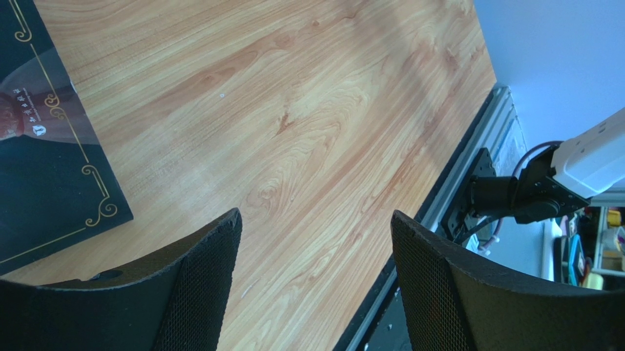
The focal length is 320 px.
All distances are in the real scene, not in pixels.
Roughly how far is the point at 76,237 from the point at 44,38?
0.353ft

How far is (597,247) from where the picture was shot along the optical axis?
3.488 metres

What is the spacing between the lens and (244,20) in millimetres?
259

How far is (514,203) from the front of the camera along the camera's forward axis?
1.464ft

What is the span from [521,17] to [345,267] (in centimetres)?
57.0

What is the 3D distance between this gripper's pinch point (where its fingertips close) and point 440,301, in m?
0.071

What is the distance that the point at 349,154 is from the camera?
336mm

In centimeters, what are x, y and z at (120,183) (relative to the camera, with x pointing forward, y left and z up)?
(19.7, 12.3, -0.3)

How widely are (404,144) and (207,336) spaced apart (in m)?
0.348

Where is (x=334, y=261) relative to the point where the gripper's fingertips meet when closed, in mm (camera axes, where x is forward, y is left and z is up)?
(166, -18, -64)

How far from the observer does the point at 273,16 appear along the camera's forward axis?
27.9 cm

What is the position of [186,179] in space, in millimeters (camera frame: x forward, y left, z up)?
(224, 92, -1)

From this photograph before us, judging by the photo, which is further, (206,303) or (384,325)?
(384,325)

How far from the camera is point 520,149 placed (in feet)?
2.311

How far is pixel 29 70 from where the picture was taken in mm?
161

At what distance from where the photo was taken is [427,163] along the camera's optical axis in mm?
440

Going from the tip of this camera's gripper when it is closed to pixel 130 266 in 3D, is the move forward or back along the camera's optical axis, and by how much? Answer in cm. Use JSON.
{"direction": "back", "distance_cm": 6.5}

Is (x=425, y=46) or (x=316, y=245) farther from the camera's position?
(x=425, y=46)

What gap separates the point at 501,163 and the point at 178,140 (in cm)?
60.8

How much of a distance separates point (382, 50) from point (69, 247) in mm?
358

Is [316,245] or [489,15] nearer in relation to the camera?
[316,245]

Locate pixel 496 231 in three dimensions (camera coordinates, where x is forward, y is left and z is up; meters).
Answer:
(0.563, -0.321, -0.096)

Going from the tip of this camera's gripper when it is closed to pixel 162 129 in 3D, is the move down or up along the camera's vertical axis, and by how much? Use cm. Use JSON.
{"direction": "up", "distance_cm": 5.2}

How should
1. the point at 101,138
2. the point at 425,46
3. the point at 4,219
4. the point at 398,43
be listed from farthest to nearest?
the point at 425,46, the point at 398,43, the point at 101,138, the point at 4,219

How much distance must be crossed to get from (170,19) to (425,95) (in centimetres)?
34.1

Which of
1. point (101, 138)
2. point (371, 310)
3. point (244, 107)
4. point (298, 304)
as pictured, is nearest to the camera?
point (101, 138)

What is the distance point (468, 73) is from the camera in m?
0.544
